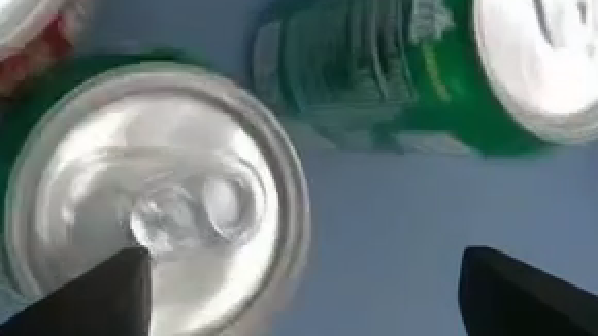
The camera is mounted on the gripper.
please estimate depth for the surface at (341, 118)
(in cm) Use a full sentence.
The surface at (341, 118) has a depth from the camera of 19.6cm.
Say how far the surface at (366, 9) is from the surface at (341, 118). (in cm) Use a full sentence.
From the surface at (366, 9) to the surface at (341, 118) it is 3.6cm.
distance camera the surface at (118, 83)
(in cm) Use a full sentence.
Measured from the camera, the surface at (118, 83) is 11.1cm away.
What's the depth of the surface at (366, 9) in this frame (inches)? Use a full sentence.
From the lens, the surface at (366, 9) is about 6.7in away.
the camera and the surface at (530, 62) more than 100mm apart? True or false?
true
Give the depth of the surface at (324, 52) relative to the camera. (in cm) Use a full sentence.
The estimated depth of the surface at (324, 52) from the camera is 19.1cm.
